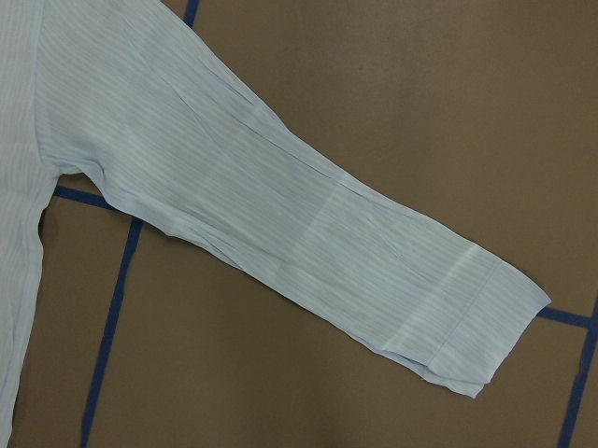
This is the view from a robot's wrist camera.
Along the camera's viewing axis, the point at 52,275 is 15 inches out.
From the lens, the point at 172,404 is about 15 inches away.
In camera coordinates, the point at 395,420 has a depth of 15 inches.
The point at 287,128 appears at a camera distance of 15 inches.
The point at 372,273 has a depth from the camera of 15 inches.
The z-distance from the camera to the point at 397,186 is 15 inches.
